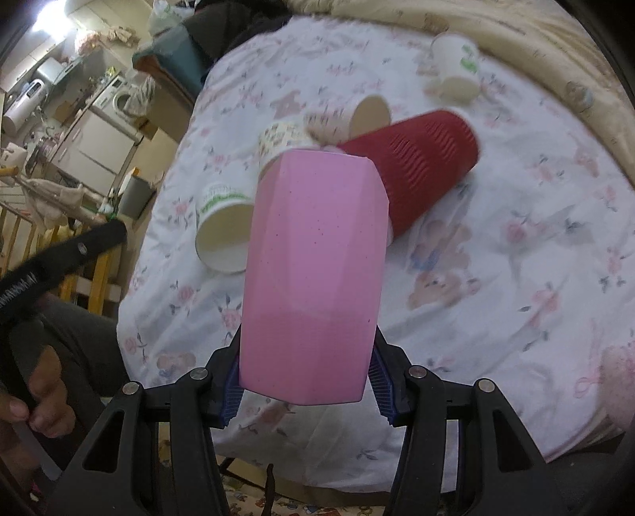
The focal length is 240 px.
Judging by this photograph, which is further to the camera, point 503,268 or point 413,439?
point 503,268

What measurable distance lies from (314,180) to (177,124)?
0.999m

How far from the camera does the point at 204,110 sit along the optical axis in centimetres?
38.4

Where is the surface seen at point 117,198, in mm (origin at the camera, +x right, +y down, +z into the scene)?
(-1695, -585, 1636)

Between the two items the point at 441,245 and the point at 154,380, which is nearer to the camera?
the point at 441,245

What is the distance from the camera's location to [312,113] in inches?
8.41

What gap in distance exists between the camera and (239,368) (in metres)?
0.086

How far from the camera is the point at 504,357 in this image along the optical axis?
0.399ft

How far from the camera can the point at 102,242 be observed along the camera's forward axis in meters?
0.109

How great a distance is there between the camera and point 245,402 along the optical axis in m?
0.177

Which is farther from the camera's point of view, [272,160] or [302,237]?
[272,160]

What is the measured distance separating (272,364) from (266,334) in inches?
0.43

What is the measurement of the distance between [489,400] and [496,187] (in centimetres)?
19.8

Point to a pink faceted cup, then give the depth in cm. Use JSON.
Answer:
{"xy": [313, 274], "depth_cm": 8.1}

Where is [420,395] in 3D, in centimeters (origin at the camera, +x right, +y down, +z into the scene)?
(3.7, 4.3, 6.5)

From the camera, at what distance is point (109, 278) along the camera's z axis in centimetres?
123.5

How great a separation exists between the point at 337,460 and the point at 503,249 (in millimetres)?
213

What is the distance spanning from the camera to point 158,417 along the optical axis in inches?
2.47
